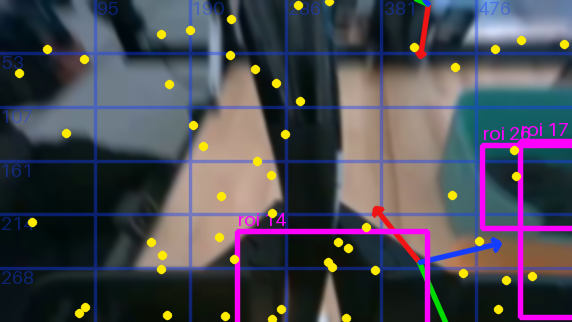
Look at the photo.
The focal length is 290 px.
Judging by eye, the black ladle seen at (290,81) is 0.07 metres from the camera.
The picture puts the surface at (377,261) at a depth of 0.06 metres.
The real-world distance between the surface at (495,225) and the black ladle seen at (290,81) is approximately 0.31 metres.
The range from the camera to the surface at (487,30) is 0.63 metres.
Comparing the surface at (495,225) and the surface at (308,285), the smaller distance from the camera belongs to the surface at (308,285).
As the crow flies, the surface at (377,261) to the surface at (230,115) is 0.49 metres.
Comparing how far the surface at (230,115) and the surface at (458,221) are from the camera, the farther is the surface at (230,115).
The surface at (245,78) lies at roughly 0.60 metres from the camera.
